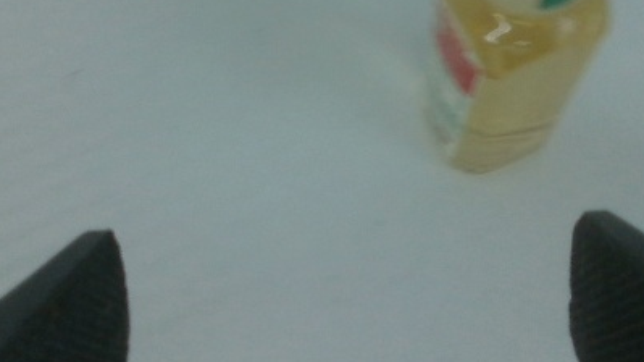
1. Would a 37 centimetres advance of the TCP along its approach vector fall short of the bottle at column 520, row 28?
no
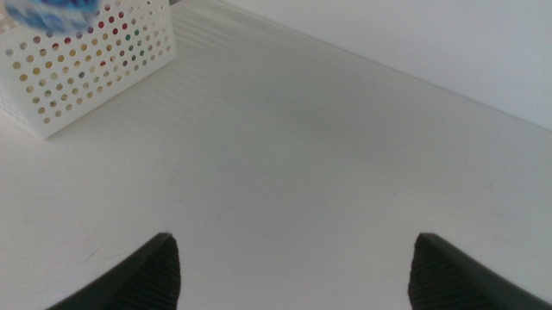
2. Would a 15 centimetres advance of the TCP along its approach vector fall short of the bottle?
yes
